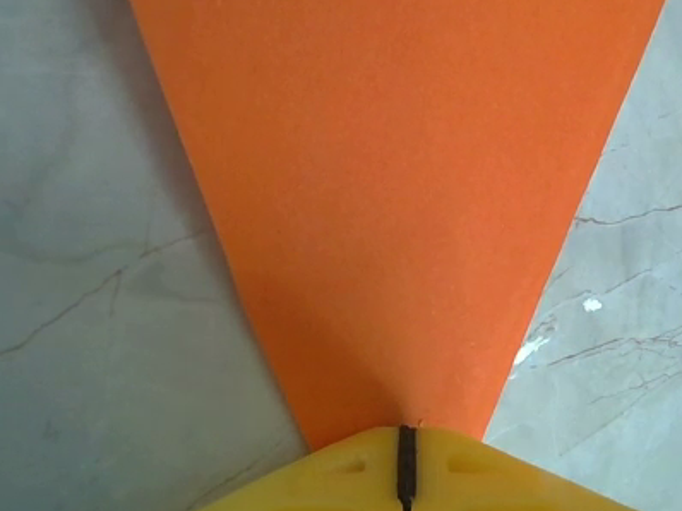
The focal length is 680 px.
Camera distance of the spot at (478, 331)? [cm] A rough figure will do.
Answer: Approximately 9cm.
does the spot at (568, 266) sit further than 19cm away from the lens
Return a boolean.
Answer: False
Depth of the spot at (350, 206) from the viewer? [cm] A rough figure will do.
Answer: Approximately 8cm.
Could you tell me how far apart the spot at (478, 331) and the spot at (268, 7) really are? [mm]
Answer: Approximately 53mm.
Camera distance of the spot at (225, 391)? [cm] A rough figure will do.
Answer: Approximately 8cm.
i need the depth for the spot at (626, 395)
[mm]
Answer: Approximately 122mm.
